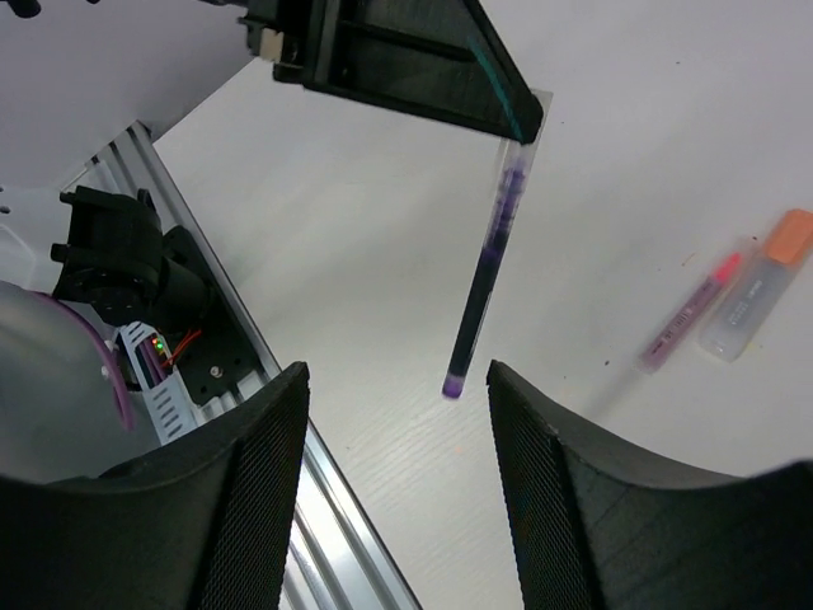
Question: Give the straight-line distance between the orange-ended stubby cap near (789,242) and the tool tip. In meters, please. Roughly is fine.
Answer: Distance is 0.32 m.

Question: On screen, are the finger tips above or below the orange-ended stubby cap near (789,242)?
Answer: In the camera image, the finger tips are below the orange-ended stubby cap near (789,242).

